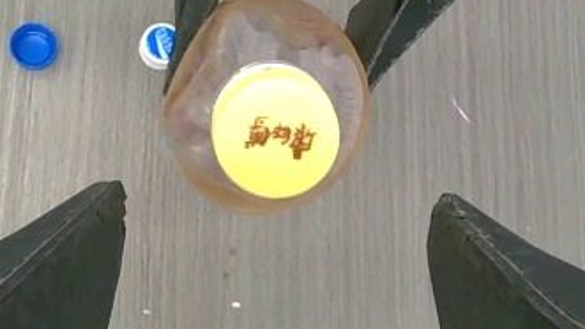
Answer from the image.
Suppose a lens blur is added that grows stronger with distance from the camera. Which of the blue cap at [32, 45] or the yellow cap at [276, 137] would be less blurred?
The yellow cap.

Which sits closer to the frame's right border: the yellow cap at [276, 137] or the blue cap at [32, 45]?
The yellow cap.

